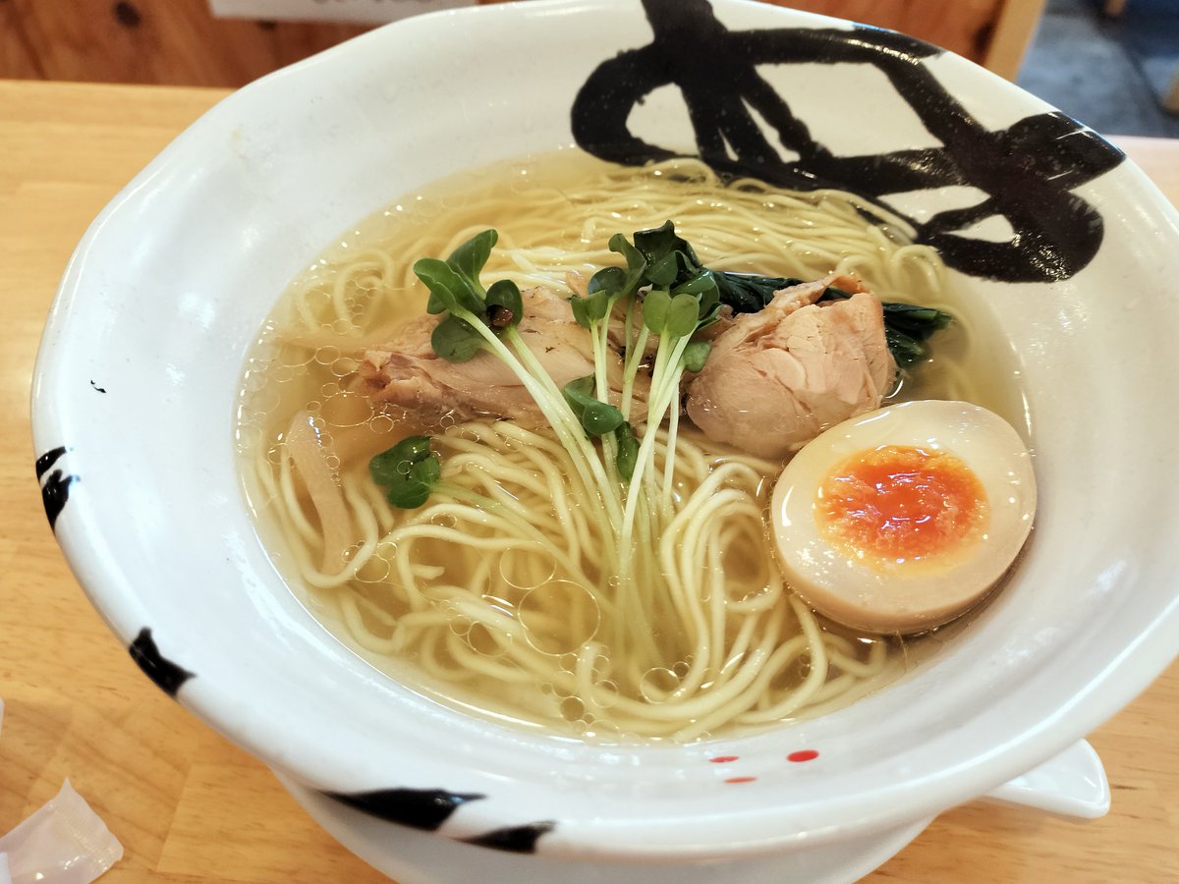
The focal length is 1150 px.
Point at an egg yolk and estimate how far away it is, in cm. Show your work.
Location: (902, 503)
Endpoints: (817, 503), (985, 503)
Apparent size = 985 − 817 = 168 px
Actual size ≈ 3.3 cm
Distance = focal length × actual size ÷ apparent size = 1150 × 3.3 ÷ 168 = 22.6 cm
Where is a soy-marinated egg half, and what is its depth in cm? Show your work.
Location: (904, 514)
Endpoints: (782, 568), (1030, 460)
Apparent size = √((1030 − 782)² + (568 − 460)²) = 270 px
Actual size ≈ 5.3 cm
Distance = focal length × actual size ÷ apparent size = 1150 × 5.3 ÷ 270 = 22.6 cm
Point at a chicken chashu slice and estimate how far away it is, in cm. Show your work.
Location: (484, 371)
Endpoints: (358, 383), (619, 355)
Apparent size = √((619 − 358)² + (383 − 355)²) = 262 px
Actual size ≈ 5.8 cm
Distance = focal length × actual size ÷ apparent size = 1150 × 5.8 ÷ 262 = 25.5 cm
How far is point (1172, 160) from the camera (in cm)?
32.3
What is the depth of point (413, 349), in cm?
25.6
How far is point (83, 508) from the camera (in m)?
0.191
